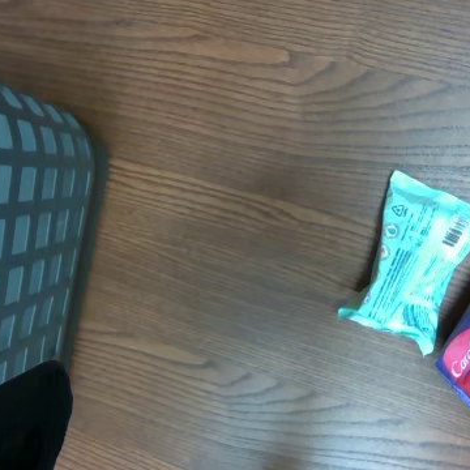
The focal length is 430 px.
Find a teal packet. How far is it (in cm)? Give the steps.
Location: (435, 227)
Edge pixels: (382, 330), (445, 194)
Size in the image = sqrt((445 - 382)^2 + (330 - 194)^2) = 150 px
Physical size: about 12.0 cm
Depth = focal length * physical size / size in the image = 430 * 12.0 / 150 = 34.4 cm
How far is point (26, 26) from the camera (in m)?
0.396
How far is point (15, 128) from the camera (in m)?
0.260
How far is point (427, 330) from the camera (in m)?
0.335
